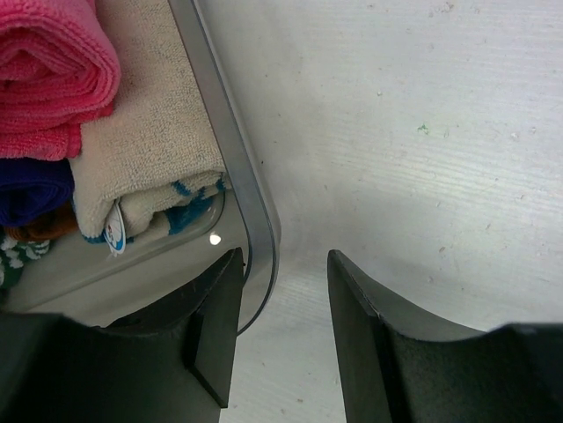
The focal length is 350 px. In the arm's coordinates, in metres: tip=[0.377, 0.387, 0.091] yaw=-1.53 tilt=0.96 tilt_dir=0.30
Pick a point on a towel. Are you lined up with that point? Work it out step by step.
Towel: at (151, 156)
Going straight down, the gripper lands at: (326, 249)
Offset right in the image ≈ -0.064 m
Offset up in the image ≈ 0.047 m
Image right, in the arm's axes = (cos(yaw), sin(yaw)) = (cos(-1.53), sin(-1.53)) = (0.041, -0.999)
Image up, in the arm's axes = (-sin(yaw), cos(yaw)) = (0.999, 0.041)
Move = offset right · image right + offset up · image up = -0.064 · (0.041, -0.999) + 0.047 · (0.999, 0.041) = (0.044, 0.066) m
Goal = tip + move = (0.377, 0.387) + (0.044, 0.066) = (0.421, 0.453) m
Length of the move = √(0.044² + 0.066²) = 0.079 m
Lined up (within 0.02 m)? 0.079 ≥ 0.02, so no
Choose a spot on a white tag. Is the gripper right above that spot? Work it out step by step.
White tag: at (114, 229)
Going straight down, the gripper lands at: (326, 249)
Offset right in the image ≈ -0.099 m
Offset up in the image ≈ 0.012 m
Image right, in the arm's axes = (cos(yaw), sin(yaw)) = (cos(-1.53), sin(-1.53)) = (0.041, -0.999)
Image up, in the arm's axes = (-sin(yaw), cos(yaw)) = (0.999, 0.041)
Move = offset right · image right + offset up · image up = -0.099 · (0.041, -0.999) + 0.012 · (0.999, 0.041) = (0.008, 0.099) m
Goal = tip + move = (0.377, 0.387) + (0.008, 0.099) = (0.385, 0.486) m
Length of the move = √(0.008² + 0.099²) = 0.099 m
Lined up (within 0.02 m)? 0.099 ≥ 0.02, so no
